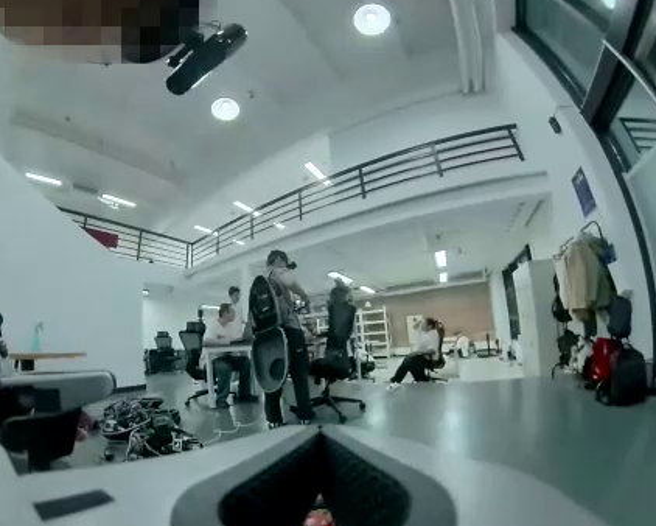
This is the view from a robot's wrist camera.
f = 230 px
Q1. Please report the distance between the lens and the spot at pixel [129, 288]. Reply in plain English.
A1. The camera is 11.4 feet from the spot at pixel [129, 288].

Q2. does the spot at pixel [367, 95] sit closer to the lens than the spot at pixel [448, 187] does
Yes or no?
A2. no

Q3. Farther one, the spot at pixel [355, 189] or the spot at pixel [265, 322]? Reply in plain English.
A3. That would be the spot at pixel [355, 189].

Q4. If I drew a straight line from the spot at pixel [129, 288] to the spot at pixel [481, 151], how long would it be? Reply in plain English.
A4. About 20.9 feet apart.

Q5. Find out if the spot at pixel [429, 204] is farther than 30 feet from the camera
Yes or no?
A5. no

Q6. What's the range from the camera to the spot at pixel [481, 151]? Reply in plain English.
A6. Estimated at 10.9 feet.

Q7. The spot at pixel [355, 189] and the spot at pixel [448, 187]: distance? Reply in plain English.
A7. Roughly 5.4 feet in a straight line.

